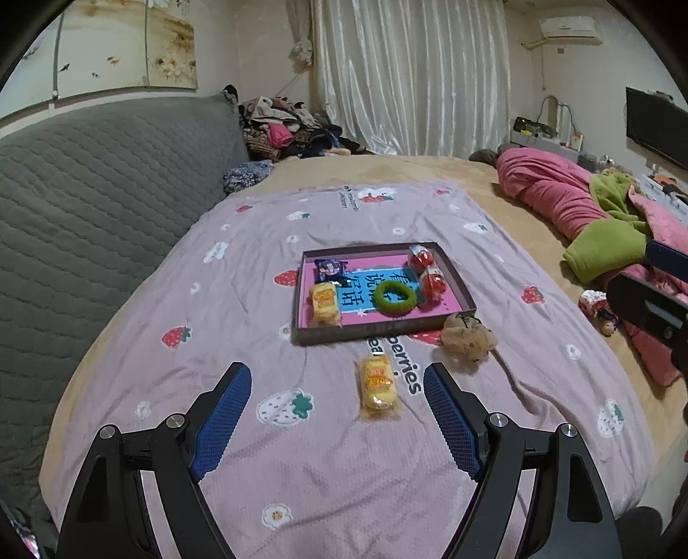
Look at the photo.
1. Report the point-to-point distance between the surface at column 313, row 173 and the surface at column 341, row 164. [cm]
roughly 22.3 cm
2. Report the point-to-point distance between the surface at column 130, row 204 and the surface at column 198, row 362. [cm]
roughly 57.4 cm
3. Report the point-to-point distance between the surface at column 247, row 155 and the surface at column 554, row 359. [cm]
roughly 188.4 cm
4. Tell me whether the surface at column 554, row 359 is closer to the camera than the surface at column 247, row 155.
yes
